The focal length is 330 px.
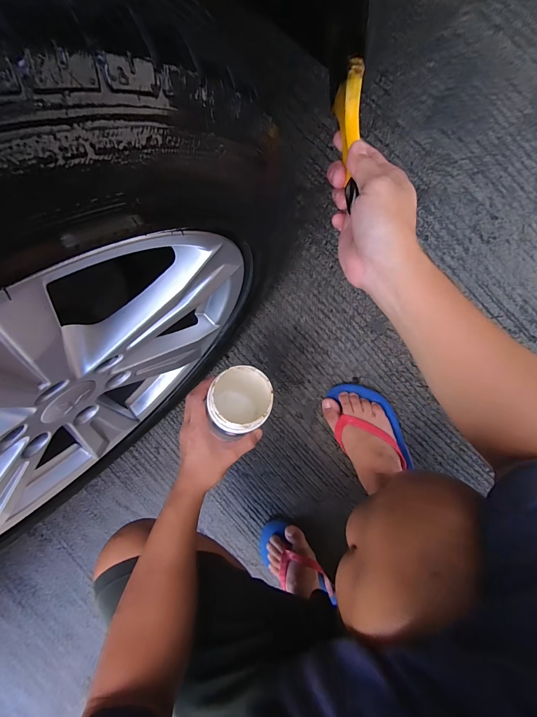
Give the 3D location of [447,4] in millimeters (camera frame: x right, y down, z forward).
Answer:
(293, -579, 536)

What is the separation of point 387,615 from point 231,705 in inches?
12.65

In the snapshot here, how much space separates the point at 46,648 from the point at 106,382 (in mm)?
1157

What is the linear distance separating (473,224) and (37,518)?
2.921 feet

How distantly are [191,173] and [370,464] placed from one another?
0.547 metres

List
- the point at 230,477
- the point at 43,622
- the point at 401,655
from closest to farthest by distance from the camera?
1. the point at 401,655
2. the point at 230,477
3. the point at 43,622

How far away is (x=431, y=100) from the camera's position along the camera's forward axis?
0.562m

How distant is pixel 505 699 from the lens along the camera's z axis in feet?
0.458

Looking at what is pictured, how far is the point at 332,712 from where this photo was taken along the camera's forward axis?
0.204 metres

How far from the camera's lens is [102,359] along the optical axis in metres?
0.368

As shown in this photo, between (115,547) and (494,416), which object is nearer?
(494,416)

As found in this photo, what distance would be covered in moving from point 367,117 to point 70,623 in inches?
58.96

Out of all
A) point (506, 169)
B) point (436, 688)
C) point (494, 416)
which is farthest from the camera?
point (506, 169)

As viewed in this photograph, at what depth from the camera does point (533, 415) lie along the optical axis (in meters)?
0.275

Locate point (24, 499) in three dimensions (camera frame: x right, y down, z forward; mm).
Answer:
(-387, 223, 518)

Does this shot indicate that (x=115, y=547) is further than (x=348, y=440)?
No

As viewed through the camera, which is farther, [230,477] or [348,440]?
[230,477]

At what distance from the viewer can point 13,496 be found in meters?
0.443

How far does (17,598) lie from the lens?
1.038 metres

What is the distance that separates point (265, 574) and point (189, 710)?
0.386 m

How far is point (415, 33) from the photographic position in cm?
54.6

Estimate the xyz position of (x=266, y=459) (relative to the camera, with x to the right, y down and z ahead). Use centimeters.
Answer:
(-0.5, 22.9, 74.2)

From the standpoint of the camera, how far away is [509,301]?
57.3 cm
